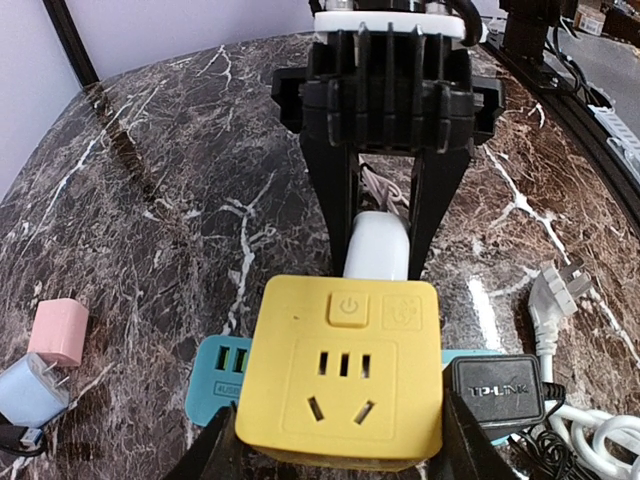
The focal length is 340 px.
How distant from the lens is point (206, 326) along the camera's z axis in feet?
0.68

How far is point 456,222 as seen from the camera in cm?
23.5

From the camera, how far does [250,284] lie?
0.731 feet

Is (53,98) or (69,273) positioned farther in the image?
(53,98)

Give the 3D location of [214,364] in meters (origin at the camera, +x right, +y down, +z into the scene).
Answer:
(-0.049, 0.061, 0.160)

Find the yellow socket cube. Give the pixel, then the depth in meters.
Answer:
(340, 375), 0.096 meters

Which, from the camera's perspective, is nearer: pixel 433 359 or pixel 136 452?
pixel 136 452

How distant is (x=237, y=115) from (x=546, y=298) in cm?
33.1

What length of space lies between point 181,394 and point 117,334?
0.07m

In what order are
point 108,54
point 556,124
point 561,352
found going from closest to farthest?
point 561,352 < point 556,124 < point 108,54

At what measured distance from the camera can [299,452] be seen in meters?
0.08

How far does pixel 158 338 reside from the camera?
20.4 cm

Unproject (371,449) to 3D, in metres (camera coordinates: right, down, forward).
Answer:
(0.016, 0.055, 0.079)

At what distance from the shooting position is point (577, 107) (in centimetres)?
31.9

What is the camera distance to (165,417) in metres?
0.17

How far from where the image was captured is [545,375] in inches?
6.05

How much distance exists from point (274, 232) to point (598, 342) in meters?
0.24

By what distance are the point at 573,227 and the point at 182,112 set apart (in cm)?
42.0
